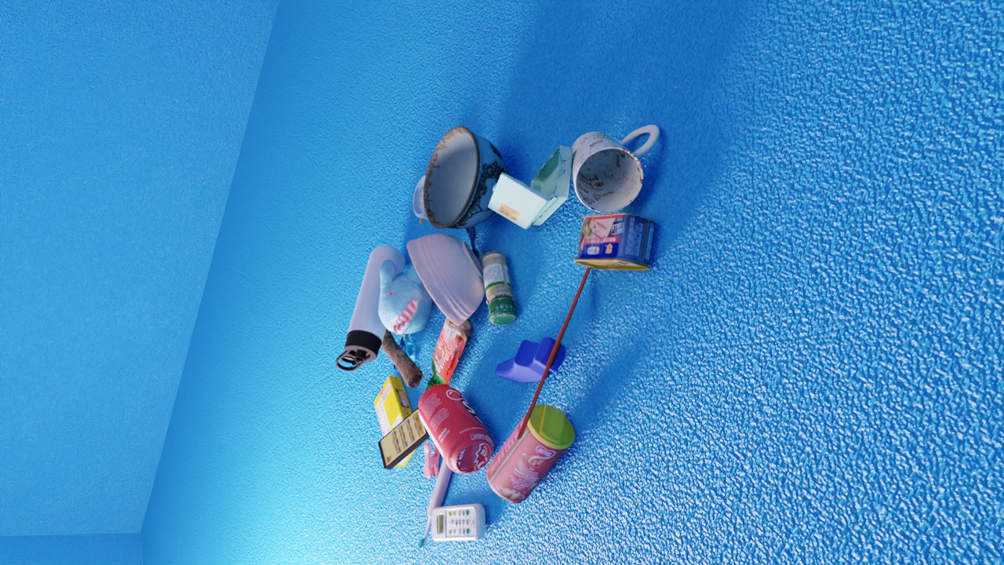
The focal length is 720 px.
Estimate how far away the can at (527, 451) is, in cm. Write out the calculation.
Opposite edges: (563, 412), (496, 493)
Real size across the line of sight ≈ 13.5 cm
Size in the image = sqrt((563 - 496)^2 + (493 - 412)^2) = 105 px
Distance = focal length * real size / size in the image = 720 * 13.5 / 105 = 92.6 cm
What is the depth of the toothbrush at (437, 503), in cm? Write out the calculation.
Opposite edges: (447, 465), (422, 547)
Real size across the line of sight ≈ 13.5 cm
Size in the image = sqrt((447 - 422)^2 + (547 - 465)^2) = 86 px
Distance = focal length * real size / size in the image = 720 * 13.5 / 86 = 113.0 cm
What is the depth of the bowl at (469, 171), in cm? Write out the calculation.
Opposite edges: (464, 126), (464, 228)
Real size across the line of sight ≈ 15.8 cm
Size in the image = 228 - 126 = 102 px
Distance = focal length * real size / size in the image = 720 * 15.8 / 102 = 111.5 cm
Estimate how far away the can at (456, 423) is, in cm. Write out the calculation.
Opposite edges: (430, 387), (479, 469)
Real size across the line of sight ≈ 14.3 cm
Size in the image = sqrt((479 - 430)^2 + (469 - 387)^2) = 96 px
Distance = focal length * real size / size in the image = 720 * 14.3 / 96 = 107.2 cm
